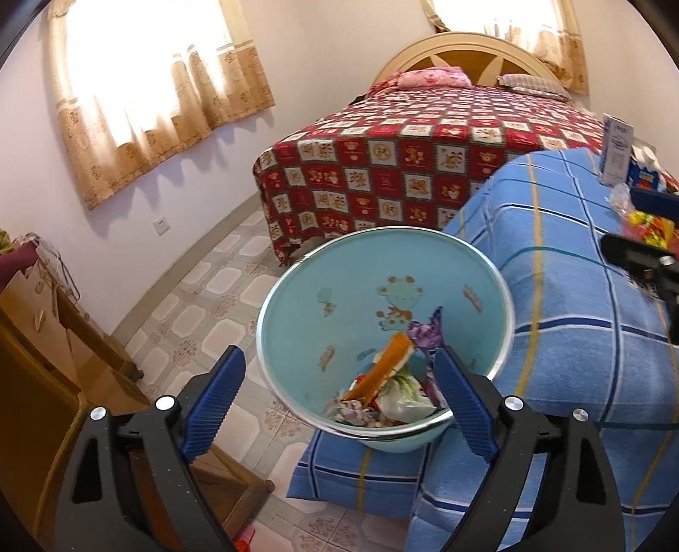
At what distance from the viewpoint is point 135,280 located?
1189 mm

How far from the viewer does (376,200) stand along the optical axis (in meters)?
0.83

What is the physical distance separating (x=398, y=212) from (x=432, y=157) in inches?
8.95

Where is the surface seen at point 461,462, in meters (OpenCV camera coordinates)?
(0.095, 0.145, 0.155)

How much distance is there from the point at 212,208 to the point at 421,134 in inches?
57.07

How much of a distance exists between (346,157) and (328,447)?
2.466 feet

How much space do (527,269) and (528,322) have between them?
0.05 metres

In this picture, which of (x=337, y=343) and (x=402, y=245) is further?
(x=337, y=343)

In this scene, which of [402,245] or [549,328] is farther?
[402,245]

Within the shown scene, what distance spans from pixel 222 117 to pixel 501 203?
1633 mm

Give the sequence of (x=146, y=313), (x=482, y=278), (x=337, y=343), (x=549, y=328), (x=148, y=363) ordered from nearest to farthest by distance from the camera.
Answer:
(x=549, y=328) < (x=482, y=278) < (x=337, y=343) < (x=148, y=363) < (x=146, y=313)

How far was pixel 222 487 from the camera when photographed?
0.41 metres

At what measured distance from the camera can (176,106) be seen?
3.592 feet

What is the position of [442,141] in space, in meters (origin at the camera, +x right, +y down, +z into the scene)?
(0.267, -0.350, 0.594)

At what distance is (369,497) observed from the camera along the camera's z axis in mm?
266

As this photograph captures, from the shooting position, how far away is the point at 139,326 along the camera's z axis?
1.21 m

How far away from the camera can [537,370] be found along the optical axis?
0.480 feet

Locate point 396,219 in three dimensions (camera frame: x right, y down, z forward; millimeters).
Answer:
(186, -185, 842)

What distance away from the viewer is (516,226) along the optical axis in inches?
9.11

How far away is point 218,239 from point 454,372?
1825 millimetres

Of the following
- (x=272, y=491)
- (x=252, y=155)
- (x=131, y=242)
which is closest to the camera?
(x=272, y=491)

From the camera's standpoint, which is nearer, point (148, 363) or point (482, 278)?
point (482, 278)

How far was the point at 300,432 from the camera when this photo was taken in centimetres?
69.2
